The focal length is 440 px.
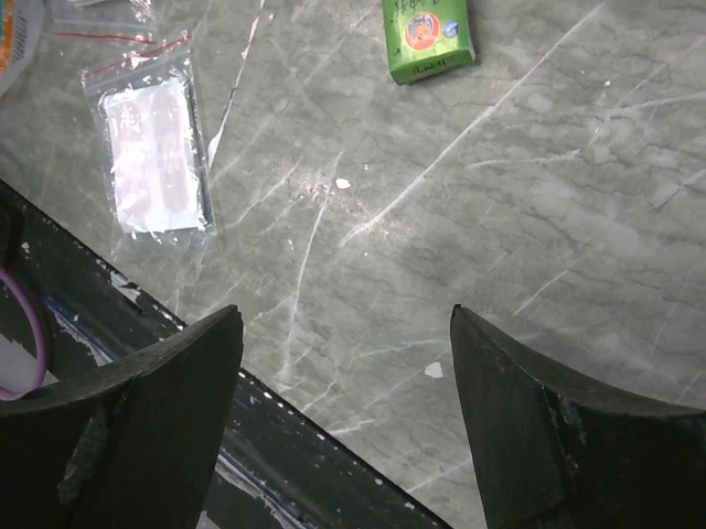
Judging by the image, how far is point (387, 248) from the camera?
0.22 metres

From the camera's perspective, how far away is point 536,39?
0.18m

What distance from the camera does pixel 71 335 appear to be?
331mm

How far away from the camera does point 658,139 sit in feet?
0.55

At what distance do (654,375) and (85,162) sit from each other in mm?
361

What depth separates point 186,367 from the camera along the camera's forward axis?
0.10 m

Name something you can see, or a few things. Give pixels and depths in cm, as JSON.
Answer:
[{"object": "small green box", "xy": [426, 38], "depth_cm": 17.9}]

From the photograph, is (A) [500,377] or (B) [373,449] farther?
(B) [373,449]

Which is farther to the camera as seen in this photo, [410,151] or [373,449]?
[373,449]

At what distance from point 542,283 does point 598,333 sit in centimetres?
3.1

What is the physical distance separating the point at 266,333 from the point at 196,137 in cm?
12.4

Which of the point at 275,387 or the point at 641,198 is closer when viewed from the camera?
the point at 641,198

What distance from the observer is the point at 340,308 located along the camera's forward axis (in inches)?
9.34

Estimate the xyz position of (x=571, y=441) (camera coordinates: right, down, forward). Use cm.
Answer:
(3.1, 2.6, 6.3)

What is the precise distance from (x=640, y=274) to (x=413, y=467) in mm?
149

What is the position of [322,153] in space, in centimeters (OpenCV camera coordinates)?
(-2.0, -5.7, 22.7)

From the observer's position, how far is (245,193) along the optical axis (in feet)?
0.82

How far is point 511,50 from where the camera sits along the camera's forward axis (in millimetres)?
183
